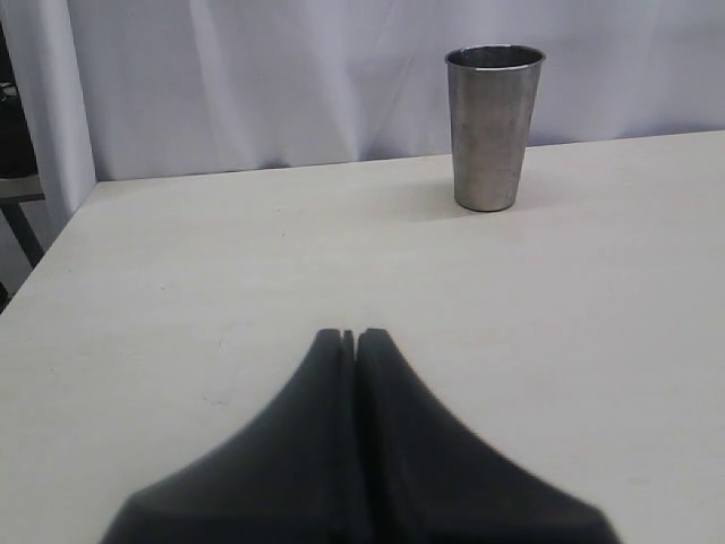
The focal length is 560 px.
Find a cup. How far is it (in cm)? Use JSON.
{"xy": [493, 126], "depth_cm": 50.0}
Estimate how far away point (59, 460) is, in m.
0.330
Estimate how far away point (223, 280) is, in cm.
47.7
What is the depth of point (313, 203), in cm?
58.9
